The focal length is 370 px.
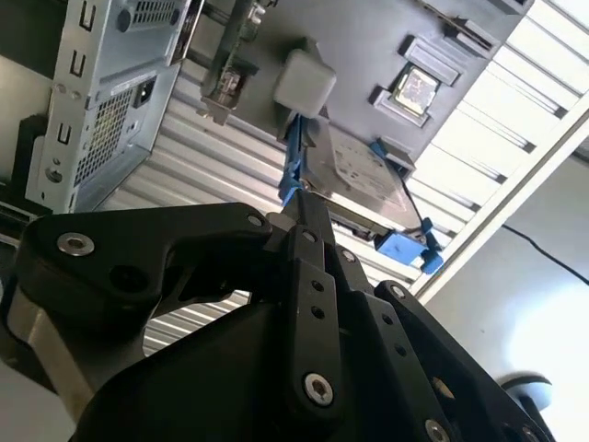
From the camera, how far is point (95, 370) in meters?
0.062

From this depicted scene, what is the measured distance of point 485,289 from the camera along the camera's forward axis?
4.903 feet

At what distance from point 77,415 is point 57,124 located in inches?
6.65

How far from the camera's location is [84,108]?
7.03 inches

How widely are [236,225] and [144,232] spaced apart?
27 millimetres

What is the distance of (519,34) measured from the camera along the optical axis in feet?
1.024

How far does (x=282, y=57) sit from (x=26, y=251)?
294mm

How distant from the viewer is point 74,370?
2.44 inches

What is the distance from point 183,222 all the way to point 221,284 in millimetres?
24

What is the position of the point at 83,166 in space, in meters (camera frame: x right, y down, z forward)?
(-0.145, -0.037, 0.249)

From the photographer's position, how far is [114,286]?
0.067m

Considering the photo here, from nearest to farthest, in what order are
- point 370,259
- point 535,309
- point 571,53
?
1. point 571,53
2. point 370,259
3. point 535,309

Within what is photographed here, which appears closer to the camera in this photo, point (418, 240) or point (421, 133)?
point (418, 240)

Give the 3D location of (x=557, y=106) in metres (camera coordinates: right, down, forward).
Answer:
(0.252, -0.109, 0.344)

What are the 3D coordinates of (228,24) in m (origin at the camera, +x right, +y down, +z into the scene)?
(-0.056, -0.168, 0.309)

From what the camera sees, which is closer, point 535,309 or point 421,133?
point 421,133

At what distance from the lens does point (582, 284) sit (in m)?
1.488

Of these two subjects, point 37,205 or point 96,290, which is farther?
point 37,205

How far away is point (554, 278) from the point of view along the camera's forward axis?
1.468 m

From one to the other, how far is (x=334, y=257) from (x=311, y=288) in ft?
0.104

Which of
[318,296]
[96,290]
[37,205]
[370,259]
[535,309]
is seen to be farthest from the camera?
[535,309]

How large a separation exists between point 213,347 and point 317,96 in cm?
16.4

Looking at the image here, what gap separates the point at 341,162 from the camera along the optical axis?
27.6cm
